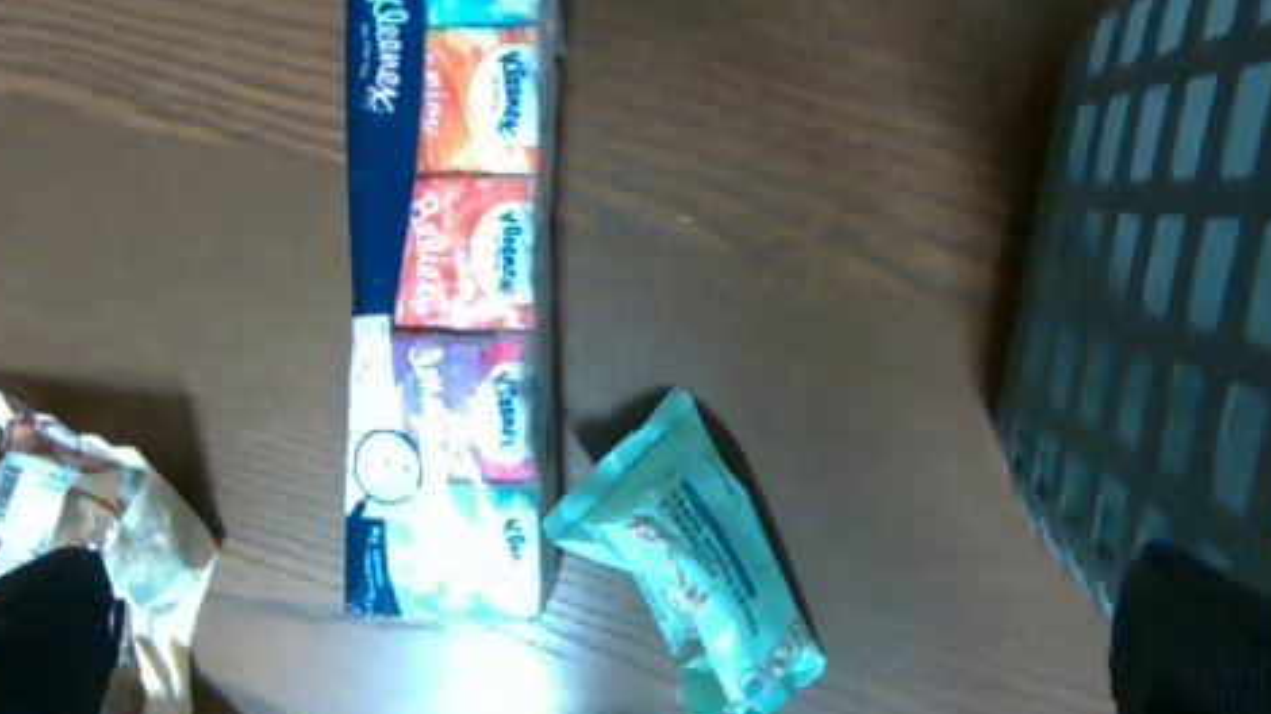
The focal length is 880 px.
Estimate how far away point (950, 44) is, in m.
0.358
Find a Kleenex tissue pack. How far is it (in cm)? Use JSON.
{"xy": [455, 4], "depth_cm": 31.3}
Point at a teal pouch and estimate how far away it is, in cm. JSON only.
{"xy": [661, 517], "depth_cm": 31.9}
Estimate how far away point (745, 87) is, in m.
0.364
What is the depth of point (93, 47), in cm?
38.5
